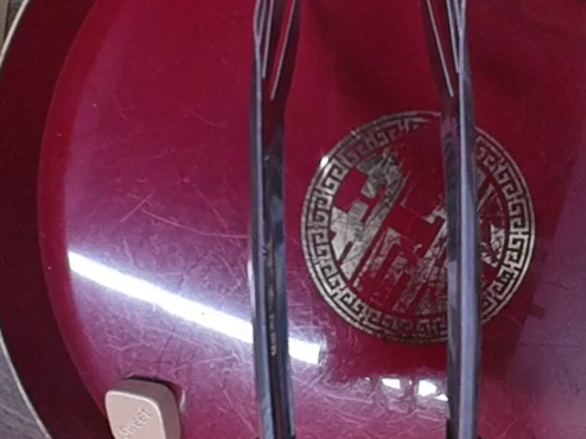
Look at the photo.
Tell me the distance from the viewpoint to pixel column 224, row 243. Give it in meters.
approximately 0.149 meters
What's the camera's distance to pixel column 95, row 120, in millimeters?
approximately 156 millimeters
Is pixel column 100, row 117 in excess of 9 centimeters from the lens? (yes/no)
yes
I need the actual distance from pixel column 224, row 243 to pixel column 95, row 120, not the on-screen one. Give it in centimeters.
approximately 6.5 centimeters
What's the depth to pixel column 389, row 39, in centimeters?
approximately 13.1 centimeters
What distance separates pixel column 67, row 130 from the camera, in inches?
approximately 6.3 inches
